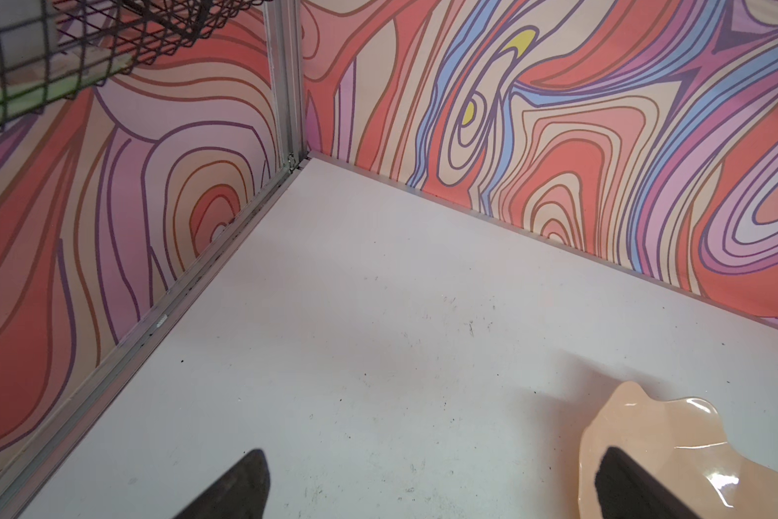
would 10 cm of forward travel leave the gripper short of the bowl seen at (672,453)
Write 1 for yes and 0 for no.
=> 1
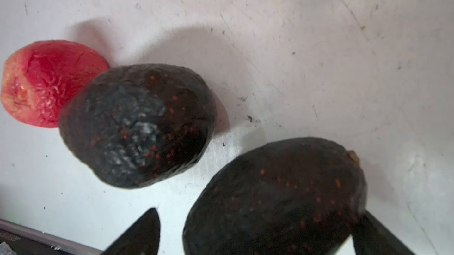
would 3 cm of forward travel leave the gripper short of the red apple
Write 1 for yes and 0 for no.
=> 1
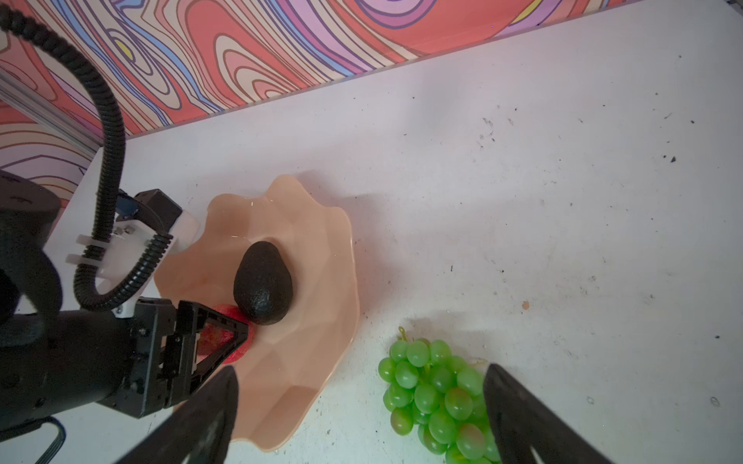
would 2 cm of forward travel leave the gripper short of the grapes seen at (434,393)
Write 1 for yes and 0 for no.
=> 1
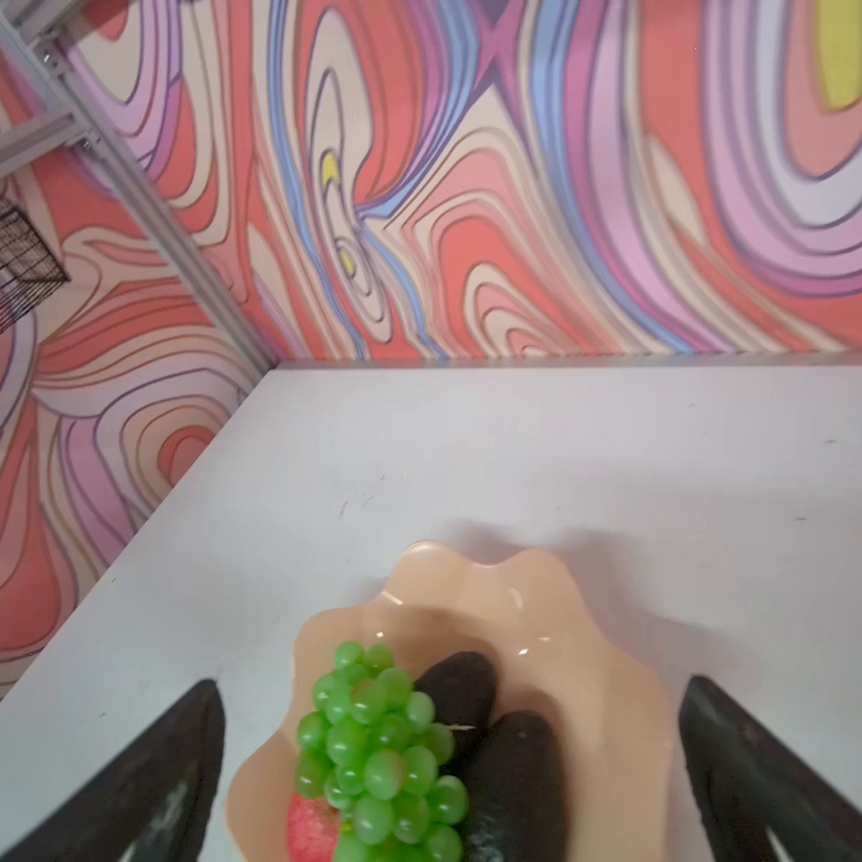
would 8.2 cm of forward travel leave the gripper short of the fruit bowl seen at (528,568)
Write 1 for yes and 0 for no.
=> 1
